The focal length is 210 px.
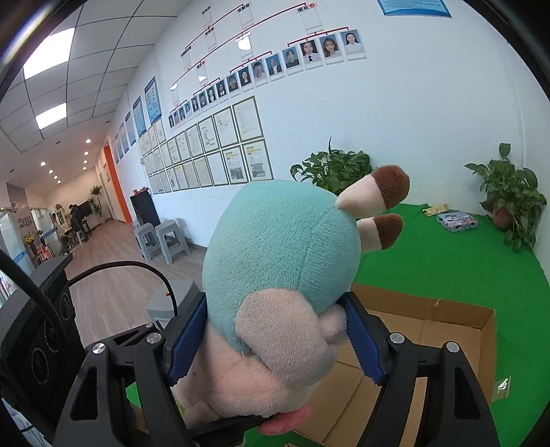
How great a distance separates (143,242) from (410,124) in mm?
3650

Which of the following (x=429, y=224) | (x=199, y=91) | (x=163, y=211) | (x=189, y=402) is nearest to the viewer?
(x=189, y=402)

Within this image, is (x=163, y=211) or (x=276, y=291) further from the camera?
(x=163, y=211)

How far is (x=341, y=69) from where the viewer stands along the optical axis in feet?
2.833

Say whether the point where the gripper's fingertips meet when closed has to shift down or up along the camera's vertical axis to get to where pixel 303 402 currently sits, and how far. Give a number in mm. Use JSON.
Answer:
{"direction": "down", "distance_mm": 52}

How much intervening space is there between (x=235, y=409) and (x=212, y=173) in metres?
2.094

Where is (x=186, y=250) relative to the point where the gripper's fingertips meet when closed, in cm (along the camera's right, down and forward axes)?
(-127.1, 12.6, 269.6)

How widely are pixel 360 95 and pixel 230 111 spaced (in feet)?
3.438

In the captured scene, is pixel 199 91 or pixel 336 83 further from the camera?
pixel 199 91

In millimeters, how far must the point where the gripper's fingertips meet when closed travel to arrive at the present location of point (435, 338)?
545

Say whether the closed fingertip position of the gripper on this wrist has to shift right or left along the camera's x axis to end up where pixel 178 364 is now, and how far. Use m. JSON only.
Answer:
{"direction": "left", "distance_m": 0.038}

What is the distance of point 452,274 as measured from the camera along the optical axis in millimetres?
570

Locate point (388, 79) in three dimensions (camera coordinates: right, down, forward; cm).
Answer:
(59.6, -83.8, 74.6)

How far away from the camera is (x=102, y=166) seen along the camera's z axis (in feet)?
15.121

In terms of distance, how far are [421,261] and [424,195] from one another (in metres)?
0.488

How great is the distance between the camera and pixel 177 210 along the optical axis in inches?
109.94

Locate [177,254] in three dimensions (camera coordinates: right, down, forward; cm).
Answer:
(-143.8, 23.4, 288.6)

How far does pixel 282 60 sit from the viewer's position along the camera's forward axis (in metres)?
1.023

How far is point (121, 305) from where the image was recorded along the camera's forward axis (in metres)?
2.016

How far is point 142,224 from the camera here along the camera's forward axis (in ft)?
10.904

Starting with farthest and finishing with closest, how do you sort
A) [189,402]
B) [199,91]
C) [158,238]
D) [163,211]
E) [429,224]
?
[163,211], [158,238], [199,91], [429,224], [189,402]

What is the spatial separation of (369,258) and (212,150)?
166.1 cm

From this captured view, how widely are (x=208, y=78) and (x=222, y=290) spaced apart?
2.087 m

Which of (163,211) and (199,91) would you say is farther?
(163,211)

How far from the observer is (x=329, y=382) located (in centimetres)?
39.5

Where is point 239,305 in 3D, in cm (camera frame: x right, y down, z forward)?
(-1.6, 2.9, 8.8)

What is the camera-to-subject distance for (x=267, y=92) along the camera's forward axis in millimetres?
1209
